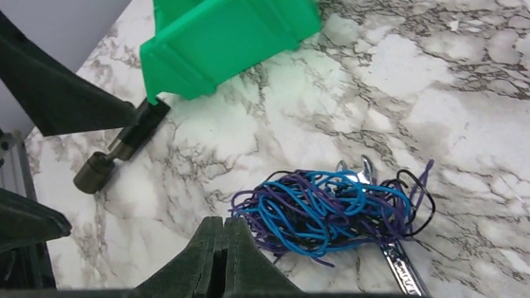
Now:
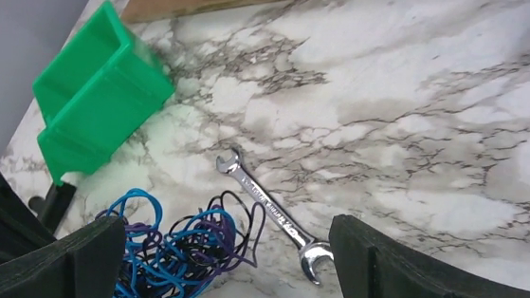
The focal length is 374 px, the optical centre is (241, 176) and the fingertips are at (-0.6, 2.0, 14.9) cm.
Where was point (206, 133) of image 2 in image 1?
[346, 110]
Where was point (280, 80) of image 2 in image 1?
[488, 75]
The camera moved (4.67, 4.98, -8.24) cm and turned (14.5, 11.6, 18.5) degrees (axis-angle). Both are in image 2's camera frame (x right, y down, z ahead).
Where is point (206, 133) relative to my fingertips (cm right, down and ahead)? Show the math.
Same point in image 1: (346, 110)
Lens distortion: small
Corrected for the turn = (346, 110) rotated by (-14.5, -11.6, -18.5) degrees = (257, 188)
Parallax in y = 188 − 133 = 55 px
Pixels from centre = 188 − 176 = 12 px
Depth = (focal length × move down − pixels from centre × move ahead) / parallax = (374 × 4.98 − 12 × (-8.24)) / 55 = (1862.52 − (-98.88)) / 55 = 1961.4 / 55 = 35.7 cm
Right of the camera = (x − centre x) × depth / focal length = (206 − 241) × 35.7 / 374 = -3.3 cm
Down from the camera = (y − centre y) × depth / focal length = (133 − 176) × 35.7 / 374 = -4.1 cm
From the fingertips = (right, down, depth) − fingertips = (-3.3, -4.1, 35.7) − (-0.6, 2.0, 14.9) = (-2.7, -6.1, 20.8) cm
Is that point where the fingertips would close? no
